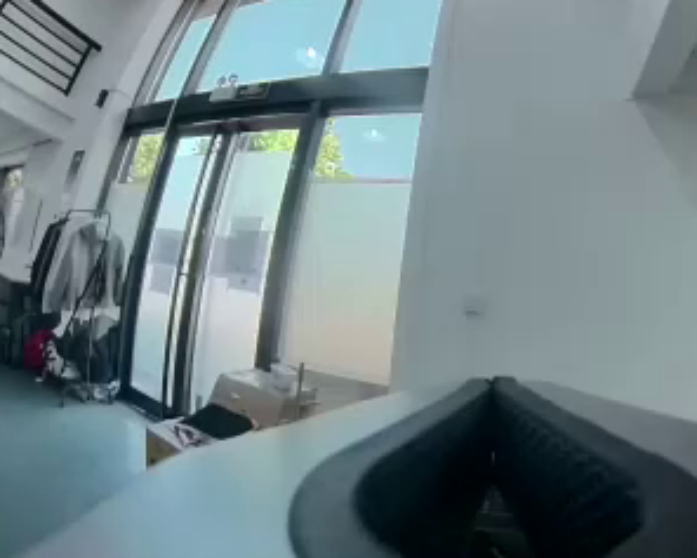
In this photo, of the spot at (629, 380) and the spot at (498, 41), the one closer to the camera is the spot at (629, 380).
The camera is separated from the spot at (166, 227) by 3.10 m.
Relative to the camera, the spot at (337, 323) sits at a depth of 2.21 m.
